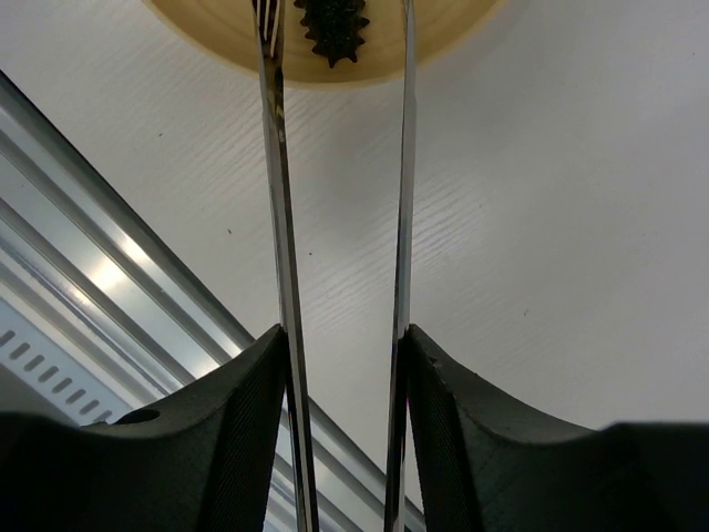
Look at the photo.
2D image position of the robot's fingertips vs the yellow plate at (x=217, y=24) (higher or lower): lower
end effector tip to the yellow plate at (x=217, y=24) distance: 15.2 cm
